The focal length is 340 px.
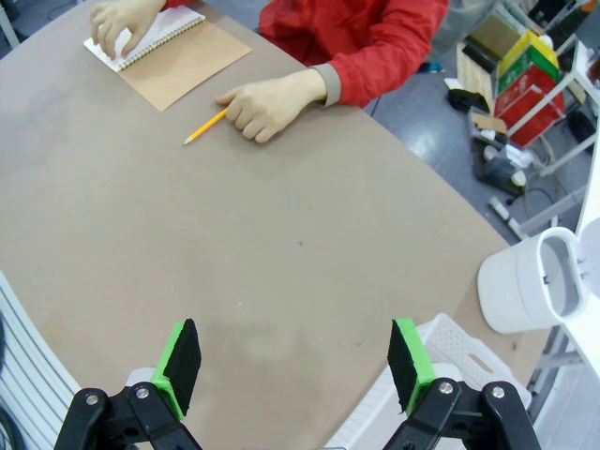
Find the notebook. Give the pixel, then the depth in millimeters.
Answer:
(183, 61), 519 millimeters

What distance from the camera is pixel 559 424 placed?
1070 millimetres

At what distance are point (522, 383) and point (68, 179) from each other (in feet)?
2.563

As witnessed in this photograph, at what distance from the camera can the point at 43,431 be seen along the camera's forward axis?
0.300 meters

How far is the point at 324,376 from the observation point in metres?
0.402

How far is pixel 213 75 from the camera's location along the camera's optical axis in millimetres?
519

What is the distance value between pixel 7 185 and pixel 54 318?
0.786 ft

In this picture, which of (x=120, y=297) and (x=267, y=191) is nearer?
(x=120, y=297)

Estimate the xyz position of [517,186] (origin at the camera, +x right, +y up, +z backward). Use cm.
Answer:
(128.5, 28.1, -171.8)

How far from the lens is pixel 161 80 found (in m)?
0.499

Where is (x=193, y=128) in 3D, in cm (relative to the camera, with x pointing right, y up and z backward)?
(-15.9, 15.7, -48.0)

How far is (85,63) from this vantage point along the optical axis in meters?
0.489

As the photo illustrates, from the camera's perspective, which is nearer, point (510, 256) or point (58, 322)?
point (58, 322)

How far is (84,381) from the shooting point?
13.45 inches

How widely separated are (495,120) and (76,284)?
2.188 meters

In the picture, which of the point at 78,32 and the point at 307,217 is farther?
the point at 78,32

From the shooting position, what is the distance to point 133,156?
1.473ft

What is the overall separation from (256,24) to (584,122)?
2.818 metres
